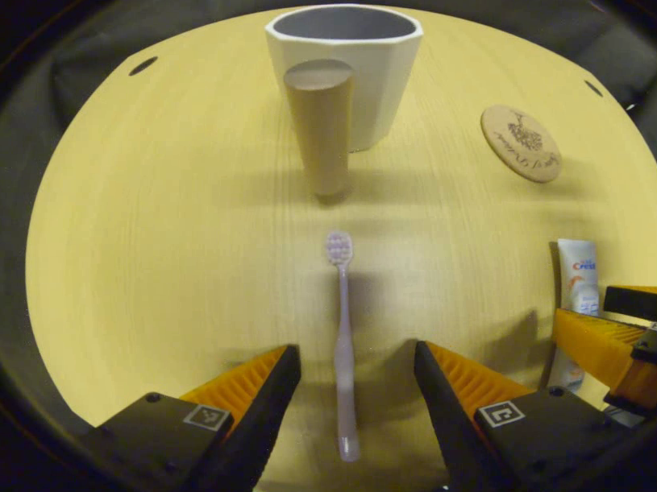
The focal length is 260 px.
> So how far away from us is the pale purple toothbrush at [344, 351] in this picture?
5.5 in
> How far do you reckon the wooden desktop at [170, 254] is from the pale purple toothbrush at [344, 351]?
5.5 in
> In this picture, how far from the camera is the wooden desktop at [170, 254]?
6.3 in
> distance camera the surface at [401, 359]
5.7 in
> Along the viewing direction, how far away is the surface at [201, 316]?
6.0 in
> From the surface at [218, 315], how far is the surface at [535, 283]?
8.9 in
